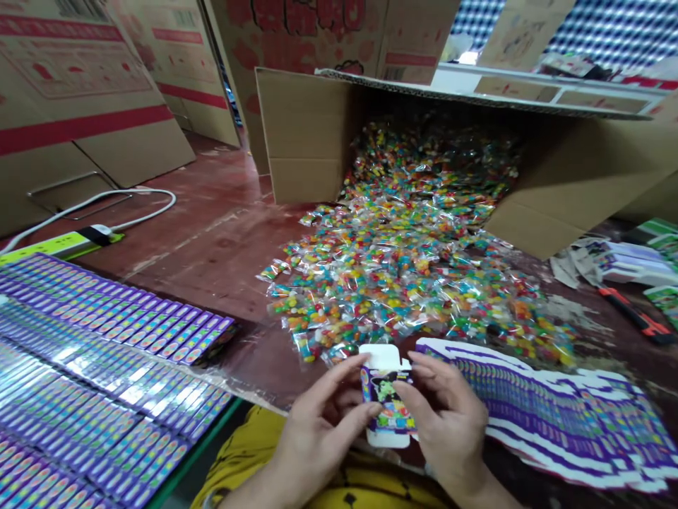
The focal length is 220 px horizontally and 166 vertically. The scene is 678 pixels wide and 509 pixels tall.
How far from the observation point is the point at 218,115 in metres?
0.832

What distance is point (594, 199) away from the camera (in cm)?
35.8

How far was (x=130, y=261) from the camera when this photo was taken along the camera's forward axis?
1.556 feet

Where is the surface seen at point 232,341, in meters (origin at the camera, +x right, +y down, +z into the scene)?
(-0.164, 0.179, 0.358)

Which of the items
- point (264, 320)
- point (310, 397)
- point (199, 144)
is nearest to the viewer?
point (310, 397)

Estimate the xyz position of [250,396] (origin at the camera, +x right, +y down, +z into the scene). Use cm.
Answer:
(-11.7, 25.1, 30.7)

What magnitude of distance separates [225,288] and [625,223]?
116.6cm

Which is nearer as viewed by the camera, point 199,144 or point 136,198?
point 136,198

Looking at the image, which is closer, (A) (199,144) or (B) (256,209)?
(B) (256,209)

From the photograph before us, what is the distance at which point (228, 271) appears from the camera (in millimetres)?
464

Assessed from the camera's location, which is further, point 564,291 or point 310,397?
point 564,291

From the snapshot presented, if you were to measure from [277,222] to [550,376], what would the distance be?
2.173ft

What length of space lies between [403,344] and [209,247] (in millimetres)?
473

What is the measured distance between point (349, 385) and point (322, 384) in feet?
0.182

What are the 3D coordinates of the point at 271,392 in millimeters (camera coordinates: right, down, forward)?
(-91, 248, 310)

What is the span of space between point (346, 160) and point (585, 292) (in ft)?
2.250

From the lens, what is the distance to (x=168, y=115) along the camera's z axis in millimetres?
677

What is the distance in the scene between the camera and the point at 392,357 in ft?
0.804

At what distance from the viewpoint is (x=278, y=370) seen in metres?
0.331

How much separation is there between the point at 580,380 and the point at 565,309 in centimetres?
17.8

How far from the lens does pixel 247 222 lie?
1.920ft

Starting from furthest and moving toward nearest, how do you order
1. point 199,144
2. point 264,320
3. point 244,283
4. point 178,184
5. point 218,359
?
point 199,144, point 178,184, point 244,283, point 264,320, point 218,359

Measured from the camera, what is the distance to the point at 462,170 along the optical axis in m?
0.516
